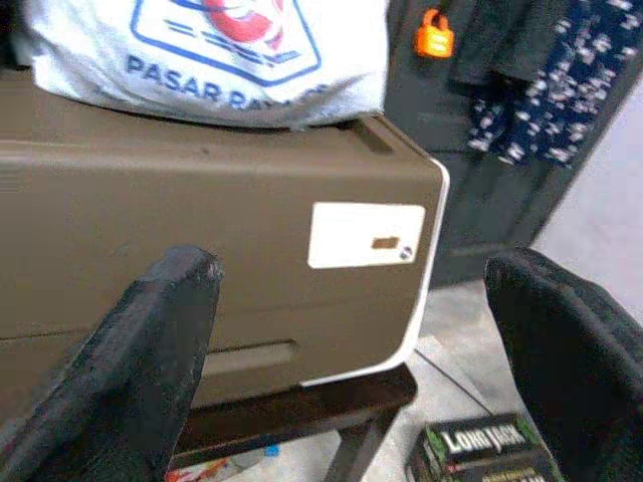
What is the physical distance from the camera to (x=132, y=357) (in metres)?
0.060

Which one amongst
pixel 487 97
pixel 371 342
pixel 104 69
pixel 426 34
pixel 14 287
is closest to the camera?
pixel 14 287

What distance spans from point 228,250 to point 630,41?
42.55 inches

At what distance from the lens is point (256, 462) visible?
0.780 m

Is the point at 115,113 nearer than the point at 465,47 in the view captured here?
Yes

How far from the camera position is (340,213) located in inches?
11.99

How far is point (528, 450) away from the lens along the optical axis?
75.1 cm

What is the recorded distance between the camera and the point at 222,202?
26.9 cm

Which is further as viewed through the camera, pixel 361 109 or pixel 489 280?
pixel 361 109

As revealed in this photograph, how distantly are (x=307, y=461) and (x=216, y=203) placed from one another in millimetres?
716

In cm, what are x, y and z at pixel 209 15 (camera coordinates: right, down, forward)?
(-8.4, -16.9, 30.2)

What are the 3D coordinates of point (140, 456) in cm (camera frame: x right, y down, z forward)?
(-2.9, 3.4, 6.3)

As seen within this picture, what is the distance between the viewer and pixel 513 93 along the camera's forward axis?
852mm

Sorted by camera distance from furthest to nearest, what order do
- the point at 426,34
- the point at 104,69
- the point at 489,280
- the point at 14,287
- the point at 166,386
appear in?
1. the point at 426,34
2. the point at 104,69
3. the point at 14,287
4. the point at 489,280
5. the point at 166,386

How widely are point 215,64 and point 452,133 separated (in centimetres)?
73.5

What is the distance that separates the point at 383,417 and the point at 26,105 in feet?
1.602

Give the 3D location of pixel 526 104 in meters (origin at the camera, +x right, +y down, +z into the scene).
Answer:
(0.430, -0.279, 0.832)

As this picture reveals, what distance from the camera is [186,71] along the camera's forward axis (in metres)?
0.313

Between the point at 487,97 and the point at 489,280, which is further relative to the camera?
the point at 487,97

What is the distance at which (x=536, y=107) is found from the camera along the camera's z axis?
32.88 inches

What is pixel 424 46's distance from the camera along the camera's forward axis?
29.43 inches

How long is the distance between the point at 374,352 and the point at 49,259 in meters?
0.271

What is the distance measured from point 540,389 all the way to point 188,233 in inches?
9.11
